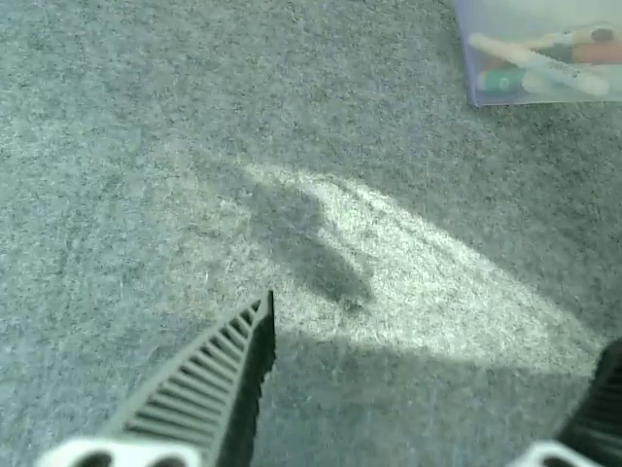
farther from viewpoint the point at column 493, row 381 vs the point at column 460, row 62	point at column 460, row 62
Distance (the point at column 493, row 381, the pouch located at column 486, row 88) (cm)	27.7
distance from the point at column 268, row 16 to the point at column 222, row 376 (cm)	38.0
